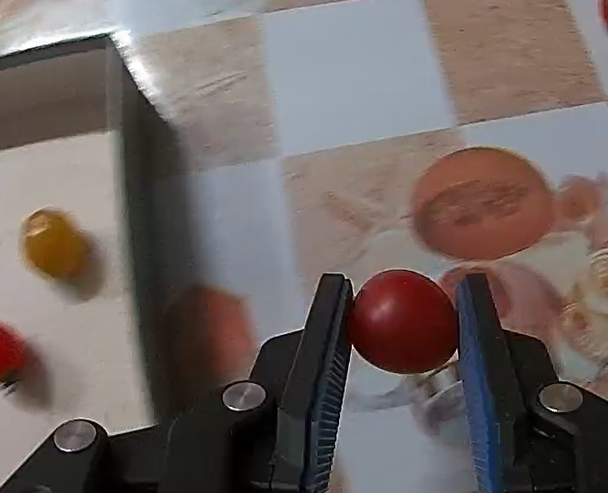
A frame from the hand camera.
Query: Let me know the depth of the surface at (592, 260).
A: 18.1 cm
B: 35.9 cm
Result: A
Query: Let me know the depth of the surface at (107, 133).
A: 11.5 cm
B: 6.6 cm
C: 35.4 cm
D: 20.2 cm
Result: D
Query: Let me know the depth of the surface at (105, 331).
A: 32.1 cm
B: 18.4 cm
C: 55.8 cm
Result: B
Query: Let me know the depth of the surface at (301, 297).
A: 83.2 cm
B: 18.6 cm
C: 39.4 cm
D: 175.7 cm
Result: B
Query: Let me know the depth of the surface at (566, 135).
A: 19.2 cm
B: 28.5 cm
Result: A
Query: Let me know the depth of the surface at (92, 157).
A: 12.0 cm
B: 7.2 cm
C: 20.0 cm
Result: C
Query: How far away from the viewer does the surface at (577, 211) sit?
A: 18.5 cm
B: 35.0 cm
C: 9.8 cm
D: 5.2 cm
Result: A
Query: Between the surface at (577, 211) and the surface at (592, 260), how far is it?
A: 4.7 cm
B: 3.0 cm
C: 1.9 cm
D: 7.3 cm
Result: C
